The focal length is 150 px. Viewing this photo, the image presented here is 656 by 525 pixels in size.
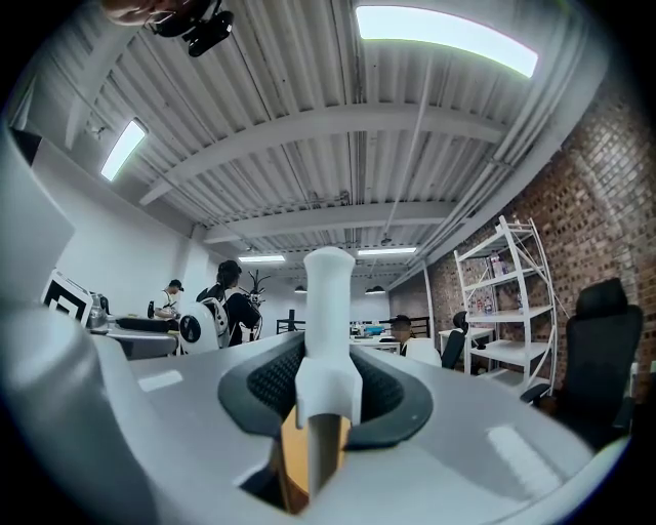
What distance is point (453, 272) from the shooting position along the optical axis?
2689mm

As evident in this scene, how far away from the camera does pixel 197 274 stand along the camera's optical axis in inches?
106.39

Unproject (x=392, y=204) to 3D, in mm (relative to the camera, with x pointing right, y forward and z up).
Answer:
(1019, 2351, 896)

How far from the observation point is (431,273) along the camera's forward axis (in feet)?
11.893

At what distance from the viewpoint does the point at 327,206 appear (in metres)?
2.526

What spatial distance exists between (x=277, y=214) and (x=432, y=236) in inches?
115.07

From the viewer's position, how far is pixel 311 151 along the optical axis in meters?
1.542

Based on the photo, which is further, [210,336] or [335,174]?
[335,174]

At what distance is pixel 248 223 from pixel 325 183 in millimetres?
1703

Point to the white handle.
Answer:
[328,308]

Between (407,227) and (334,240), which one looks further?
(334,240)

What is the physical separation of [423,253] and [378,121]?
3311 mm

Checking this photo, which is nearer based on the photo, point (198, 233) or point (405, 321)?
point (405, 321)

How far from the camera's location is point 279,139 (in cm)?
111.7

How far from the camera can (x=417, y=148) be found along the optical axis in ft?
4.624

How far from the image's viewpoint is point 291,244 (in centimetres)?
401.0

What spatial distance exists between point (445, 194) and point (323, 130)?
7.154ft

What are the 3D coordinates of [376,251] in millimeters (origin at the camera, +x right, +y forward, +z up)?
(915, 2935, 147)
